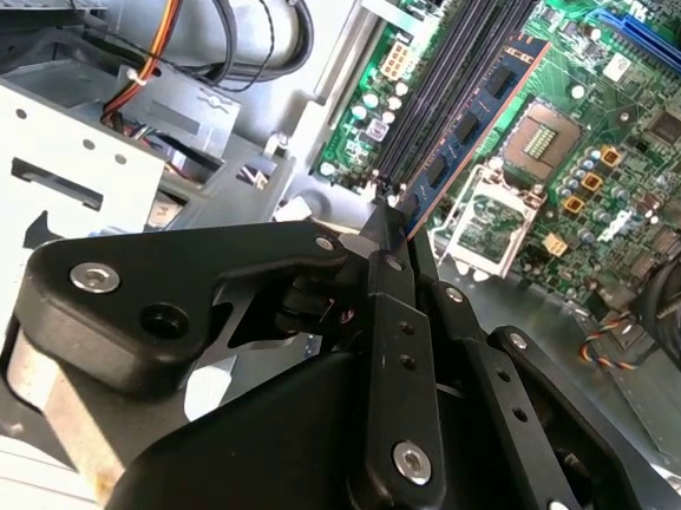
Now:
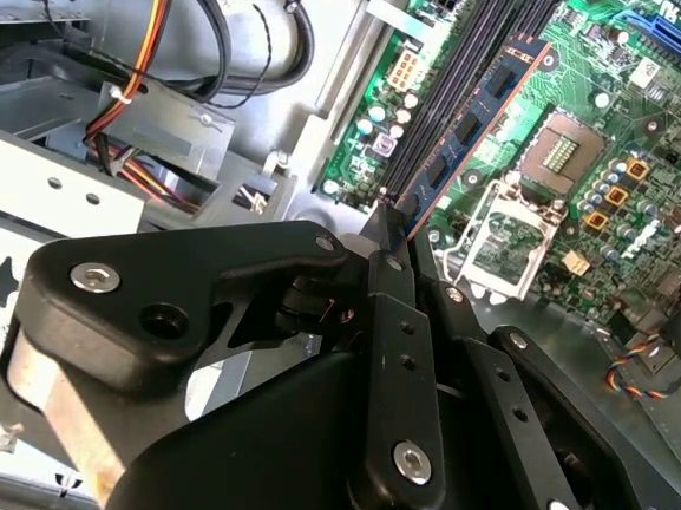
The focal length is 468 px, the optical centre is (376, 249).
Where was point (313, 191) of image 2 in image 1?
[310, 173]
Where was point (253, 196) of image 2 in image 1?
[254, 175]
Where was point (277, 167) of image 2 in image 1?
[278, 148]
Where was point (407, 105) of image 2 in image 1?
[398, 93]
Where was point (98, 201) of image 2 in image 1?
[125, 161]
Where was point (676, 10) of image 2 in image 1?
[645, 10]
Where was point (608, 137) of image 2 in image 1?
[584, 126]
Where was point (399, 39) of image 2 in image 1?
[392, 32]
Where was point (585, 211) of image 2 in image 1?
[563, 196]
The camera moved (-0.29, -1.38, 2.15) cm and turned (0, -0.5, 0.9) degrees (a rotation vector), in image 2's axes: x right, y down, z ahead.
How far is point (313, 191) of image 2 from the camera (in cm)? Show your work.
Same point in image 1: (310, 173)
Lens distortion: small
With the camera's turn undone = (310, 173) rotated by (0, 0.5, -0.9) degrees = (313, 174)
Parallax in y = 174 - 191 = -17 px
Pixels from centre = 174 - 249 = -75 px
Depth = (focal length * move down - pixels from centre * move ahead) / parallax = (468 * (-1.38) - (-75) * 2.15) / (-17) = (-645.84 - (-161.25)) / (-17) = -484.59 / (-17) = 28.5 cm
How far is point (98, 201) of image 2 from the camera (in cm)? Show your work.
Same point in image 1: (125, 161)
Lens distortion: small
With the camera's turn undone = (125, 161) rotated by (0, 0.5, -0.9) degrees = (129, 165)
Parallax in y = 165 - 201 = -36 px
Pixels from centre = 165 - 249 = -84 px
Depth = (focal length * move down - pixels from centre * move ahead) / parallax = (468 * (-1.38) - (-84) * 2.15) / (-36) = (-645.84 - (-180.6)) / (-36) = -465.24 / (-36) = 12.9 cm
